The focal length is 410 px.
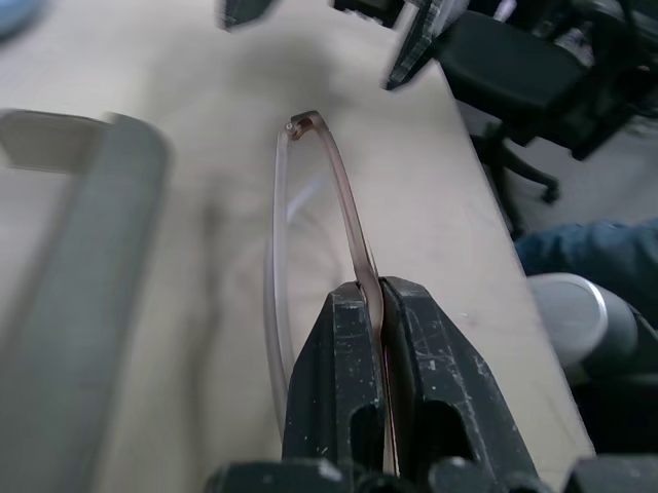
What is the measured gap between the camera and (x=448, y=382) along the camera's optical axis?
62 mm

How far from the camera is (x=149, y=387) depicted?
4.18 inches

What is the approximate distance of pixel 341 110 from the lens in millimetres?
198

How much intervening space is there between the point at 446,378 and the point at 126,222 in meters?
0.089

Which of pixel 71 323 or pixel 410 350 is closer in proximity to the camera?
pixel 410 350

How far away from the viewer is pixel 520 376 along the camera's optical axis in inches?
5.34

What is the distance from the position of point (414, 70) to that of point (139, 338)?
0.393ft

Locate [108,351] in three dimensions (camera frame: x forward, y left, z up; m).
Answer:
(0.092, 0.050, -0.024)

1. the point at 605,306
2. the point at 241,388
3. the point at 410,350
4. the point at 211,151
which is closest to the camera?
the point at 410,350

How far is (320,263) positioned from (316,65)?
12.7 centimetres

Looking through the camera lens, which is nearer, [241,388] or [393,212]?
[241,388]

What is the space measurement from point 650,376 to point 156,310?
30.1 centimetres

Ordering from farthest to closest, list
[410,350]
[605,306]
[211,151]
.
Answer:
[605,306] > [211,151] > [410,350]

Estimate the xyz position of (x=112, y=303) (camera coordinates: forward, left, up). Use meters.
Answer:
(0.096, 0.052, -0.013)

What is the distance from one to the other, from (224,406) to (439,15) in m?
0.135

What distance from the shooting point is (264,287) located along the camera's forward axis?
0.133m

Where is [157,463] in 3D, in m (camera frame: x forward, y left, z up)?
(0.097, 0.042, -0.052)

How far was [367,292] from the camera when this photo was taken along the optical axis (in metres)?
0.087

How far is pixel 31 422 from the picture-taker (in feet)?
0.250

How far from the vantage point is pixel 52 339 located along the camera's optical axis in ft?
0.280

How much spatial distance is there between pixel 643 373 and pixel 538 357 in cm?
18.5

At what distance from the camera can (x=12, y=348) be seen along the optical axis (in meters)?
0.082

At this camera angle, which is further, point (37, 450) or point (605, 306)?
point (605, 306)
